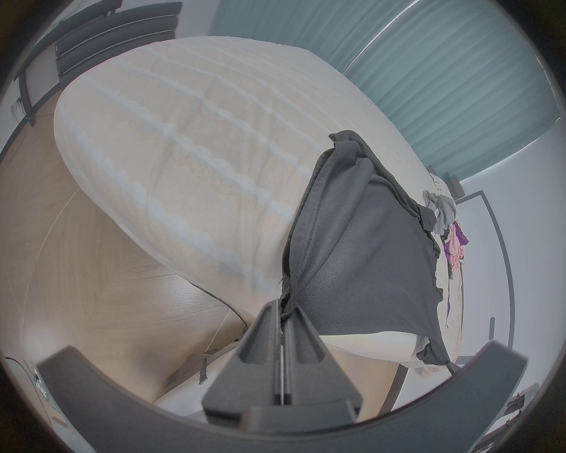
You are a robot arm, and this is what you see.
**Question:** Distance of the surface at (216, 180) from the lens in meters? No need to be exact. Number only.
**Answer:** 0.14

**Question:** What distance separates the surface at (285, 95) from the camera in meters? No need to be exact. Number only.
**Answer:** 0.26

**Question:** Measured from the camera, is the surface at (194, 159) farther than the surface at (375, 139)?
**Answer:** No.

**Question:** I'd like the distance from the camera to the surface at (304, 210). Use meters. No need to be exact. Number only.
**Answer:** 0.17

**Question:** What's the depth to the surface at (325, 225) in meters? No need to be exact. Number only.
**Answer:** 0.18

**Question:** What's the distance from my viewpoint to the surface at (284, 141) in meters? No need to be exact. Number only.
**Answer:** 0.21

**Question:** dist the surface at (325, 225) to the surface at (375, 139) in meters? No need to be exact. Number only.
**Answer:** 0.46

